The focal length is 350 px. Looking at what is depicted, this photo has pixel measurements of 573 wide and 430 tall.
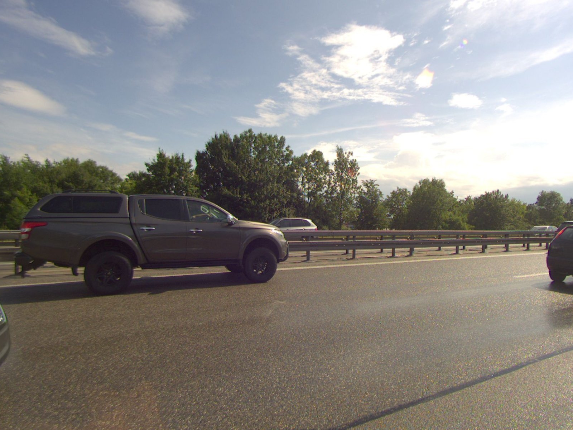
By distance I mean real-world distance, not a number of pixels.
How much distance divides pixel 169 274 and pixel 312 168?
3482 centimetres

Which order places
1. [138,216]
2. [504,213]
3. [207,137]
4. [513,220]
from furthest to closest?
[513,220] → [504,213] → [207,137] → [138,216]

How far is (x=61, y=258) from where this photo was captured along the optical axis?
6.32 metres

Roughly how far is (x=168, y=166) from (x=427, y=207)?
3574cm

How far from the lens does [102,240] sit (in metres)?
6.68

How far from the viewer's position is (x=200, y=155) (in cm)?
4145

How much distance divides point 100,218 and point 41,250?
3.36ft

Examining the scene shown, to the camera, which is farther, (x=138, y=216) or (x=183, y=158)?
(x=183, y=158)

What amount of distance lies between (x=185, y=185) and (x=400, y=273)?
28.3m

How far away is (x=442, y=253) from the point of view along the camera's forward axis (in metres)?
14.2

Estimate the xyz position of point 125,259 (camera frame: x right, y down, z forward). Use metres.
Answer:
(-3.04, 0.81, 6.89)

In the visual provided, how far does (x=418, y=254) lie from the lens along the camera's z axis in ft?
45.7

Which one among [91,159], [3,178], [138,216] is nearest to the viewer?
[138,216]

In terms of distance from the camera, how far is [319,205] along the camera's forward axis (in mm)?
41386

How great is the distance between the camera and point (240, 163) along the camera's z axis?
38.4 m

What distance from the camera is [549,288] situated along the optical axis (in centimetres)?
734

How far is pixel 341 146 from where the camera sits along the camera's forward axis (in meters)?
44.9

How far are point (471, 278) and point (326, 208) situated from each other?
3413cm

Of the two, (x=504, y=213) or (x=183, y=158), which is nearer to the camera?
(x=183, y=158)

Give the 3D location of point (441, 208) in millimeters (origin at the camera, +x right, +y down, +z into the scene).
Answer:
(26047, -1131, 57539)

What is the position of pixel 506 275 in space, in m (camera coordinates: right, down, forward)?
(5.82, 1.53, 8.97)

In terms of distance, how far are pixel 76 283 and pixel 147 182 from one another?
28321 mm

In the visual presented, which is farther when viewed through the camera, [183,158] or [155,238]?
[183,158]
